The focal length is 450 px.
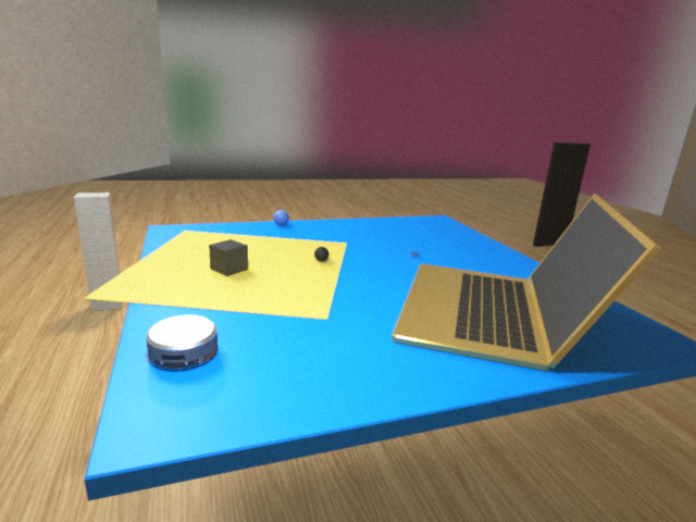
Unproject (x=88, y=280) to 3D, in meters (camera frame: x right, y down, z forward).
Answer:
(-1.168, 0.086, 2.033)

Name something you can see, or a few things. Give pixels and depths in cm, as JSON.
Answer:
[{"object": "laptop", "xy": [532, 305], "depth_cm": 75.9}, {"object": "block", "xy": [228, 257], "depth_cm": 81.9}, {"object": "can", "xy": [182, 343], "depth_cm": 54.5}]

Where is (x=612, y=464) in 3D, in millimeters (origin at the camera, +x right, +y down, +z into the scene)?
(801, 617, 1365)

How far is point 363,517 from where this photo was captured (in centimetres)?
114.9

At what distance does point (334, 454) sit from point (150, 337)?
37.34 inches

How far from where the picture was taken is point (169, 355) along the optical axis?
539 millimetres

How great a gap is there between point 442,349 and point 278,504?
2.656ft

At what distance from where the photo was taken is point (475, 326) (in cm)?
67.3

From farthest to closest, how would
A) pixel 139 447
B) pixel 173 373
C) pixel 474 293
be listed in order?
pixel 474 293 → pixel 173 373 → pixel 139 447

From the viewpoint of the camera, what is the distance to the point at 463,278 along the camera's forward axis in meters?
0.851

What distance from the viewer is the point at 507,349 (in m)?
0.618

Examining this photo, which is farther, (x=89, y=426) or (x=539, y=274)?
(x=89, y=426)

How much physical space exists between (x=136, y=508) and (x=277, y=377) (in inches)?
34.74

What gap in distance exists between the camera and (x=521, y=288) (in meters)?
0.822

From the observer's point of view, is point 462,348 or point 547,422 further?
point 547,422

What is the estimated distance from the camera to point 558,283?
0.712m

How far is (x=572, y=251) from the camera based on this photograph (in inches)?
28.79

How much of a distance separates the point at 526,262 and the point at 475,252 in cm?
11.2
